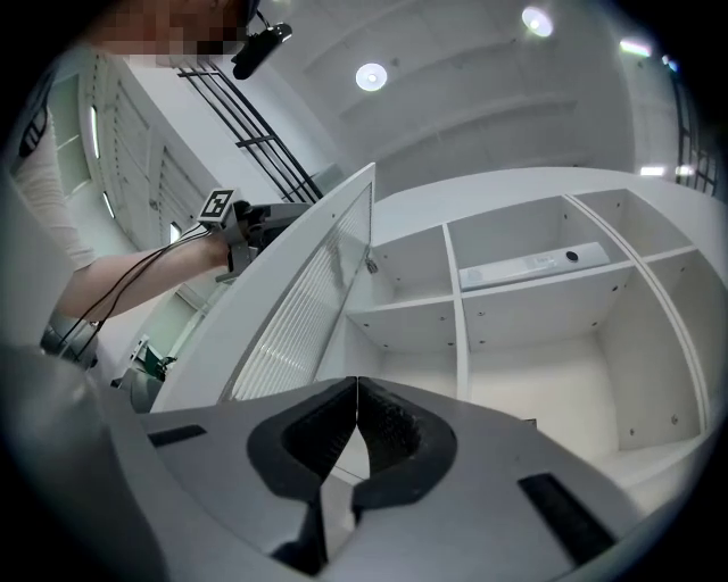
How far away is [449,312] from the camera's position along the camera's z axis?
324mm

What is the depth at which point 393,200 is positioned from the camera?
1.940 meters

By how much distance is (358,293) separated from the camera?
1.709 feet

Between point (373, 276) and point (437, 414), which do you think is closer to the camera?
point (437, 414)

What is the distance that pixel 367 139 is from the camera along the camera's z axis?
277.1 centimetres

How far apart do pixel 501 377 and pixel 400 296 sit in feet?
1.532

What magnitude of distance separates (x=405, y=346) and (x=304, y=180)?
8.430 feet

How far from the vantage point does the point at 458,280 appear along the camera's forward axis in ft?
1.060

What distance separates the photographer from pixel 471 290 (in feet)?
0.979

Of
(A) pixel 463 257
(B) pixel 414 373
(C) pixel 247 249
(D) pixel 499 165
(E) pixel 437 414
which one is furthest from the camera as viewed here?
(D) pixel 499 165

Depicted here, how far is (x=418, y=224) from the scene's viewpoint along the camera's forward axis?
3.728 feet

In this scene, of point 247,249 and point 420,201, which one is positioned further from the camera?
point 420,201

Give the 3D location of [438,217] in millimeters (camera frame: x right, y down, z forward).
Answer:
(515, -496, 1055)

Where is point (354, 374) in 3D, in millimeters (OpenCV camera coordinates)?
(-21, 220, 425)

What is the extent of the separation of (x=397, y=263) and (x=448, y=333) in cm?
35.7

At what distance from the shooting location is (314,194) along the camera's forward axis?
2.256 meters

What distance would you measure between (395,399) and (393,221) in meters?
1.522

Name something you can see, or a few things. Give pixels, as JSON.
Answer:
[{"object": "cabinet door", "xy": [299, 299]}]
